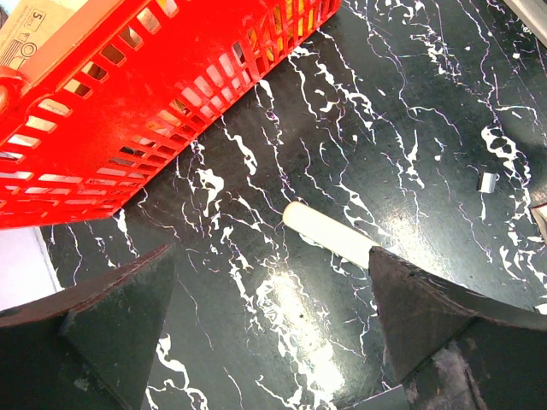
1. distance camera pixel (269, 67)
37.6 cm
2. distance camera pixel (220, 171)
39.8 cm
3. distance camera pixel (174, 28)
22.5 cm
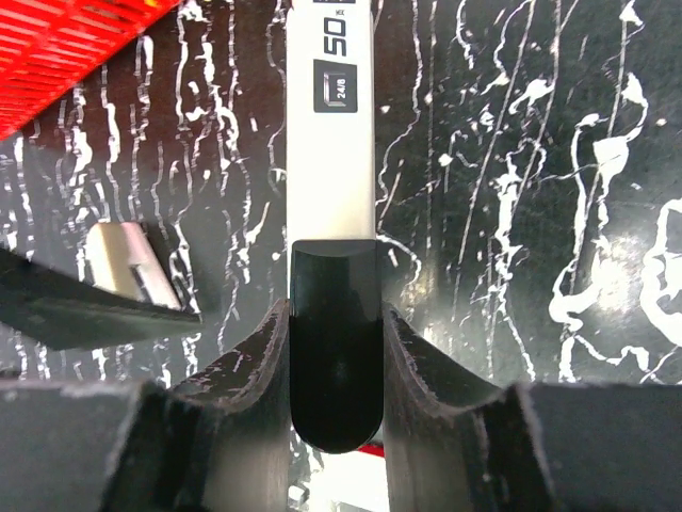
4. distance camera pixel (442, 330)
24.7 cm
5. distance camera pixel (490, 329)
23.4 cm
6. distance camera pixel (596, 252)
20.4 cm
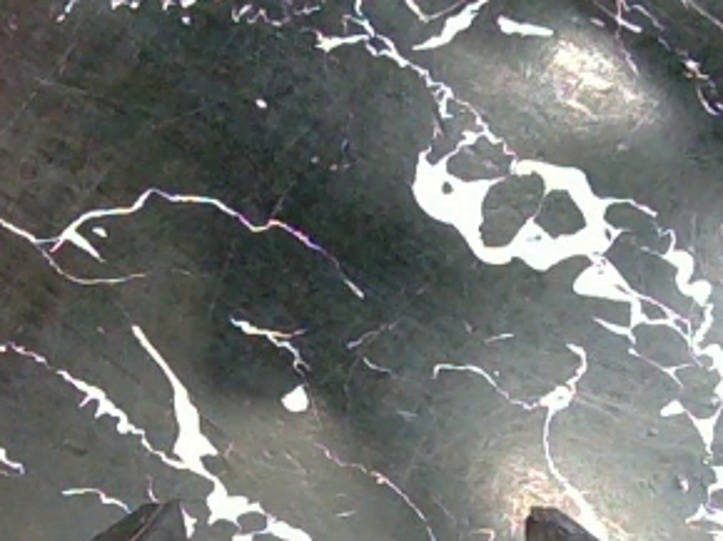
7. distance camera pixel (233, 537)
22.3 cm
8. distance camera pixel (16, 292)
21.5 cm
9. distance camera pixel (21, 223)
21.2 cm
